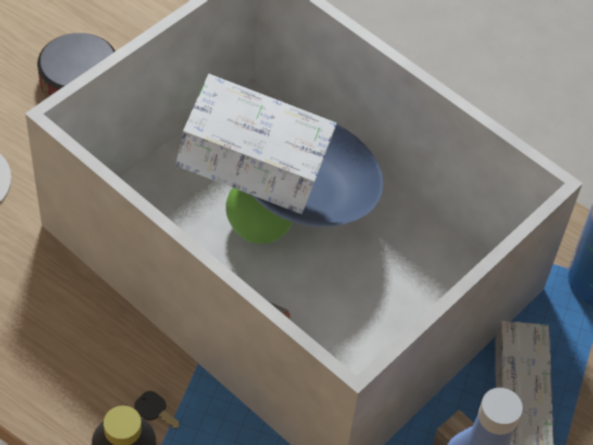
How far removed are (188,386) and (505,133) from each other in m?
0.370

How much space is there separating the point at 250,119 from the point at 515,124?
53.71 inches

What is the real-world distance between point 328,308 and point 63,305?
0.253m

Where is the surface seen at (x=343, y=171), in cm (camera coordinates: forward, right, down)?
(138.0, 4.6, -4.9)

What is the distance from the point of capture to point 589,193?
8.079 feet

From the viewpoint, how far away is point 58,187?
1304mm

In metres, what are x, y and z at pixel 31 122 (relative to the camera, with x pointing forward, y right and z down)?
(1.260, -0.238, -0.089)

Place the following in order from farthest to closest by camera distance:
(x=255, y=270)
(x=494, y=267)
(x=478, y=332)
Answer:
(x=255, y=270), (x=478, y=332), (x=494, y=267)

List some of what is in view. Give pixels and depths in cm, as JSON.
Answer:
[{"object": "key", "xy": [154, 408], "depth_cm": 127.8}]

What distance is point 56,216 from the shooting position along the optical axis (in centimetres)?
135.0

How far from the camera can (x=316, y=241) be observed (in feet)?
4.590

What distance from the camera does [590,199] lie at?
245.4cm

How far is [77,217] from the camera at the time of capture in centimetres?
131.4

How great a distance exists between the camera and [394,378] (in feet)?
3.823

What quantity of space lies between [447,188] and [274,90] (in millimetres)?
236

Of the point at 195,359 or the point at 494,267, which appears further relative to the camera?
the point at 195,359

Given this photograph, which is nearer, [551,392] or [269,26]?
[551,392]

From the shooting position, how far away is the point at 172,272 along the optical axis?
123.0 cm
